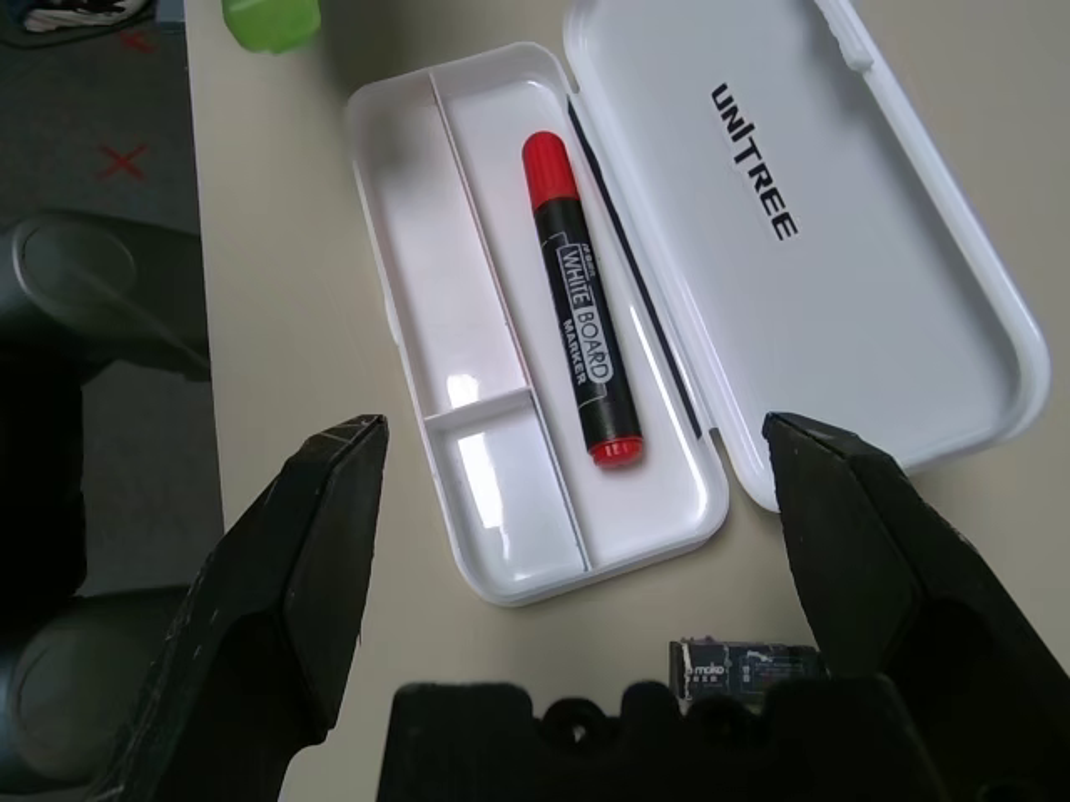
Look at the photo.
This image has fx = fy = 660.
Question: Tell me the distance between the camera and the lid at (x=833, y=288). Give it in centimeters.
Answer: From where the picture was taken, the lid at (x=833, y=288) is about 17 cm away.

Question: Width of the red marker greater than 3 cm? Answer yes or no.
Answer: No

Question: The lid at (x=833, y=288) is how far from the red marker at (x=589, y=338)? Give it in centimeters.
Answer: The distance from the red marker at (x=589, y=338) to the lid at (x=833, y=288) is 7 cm.

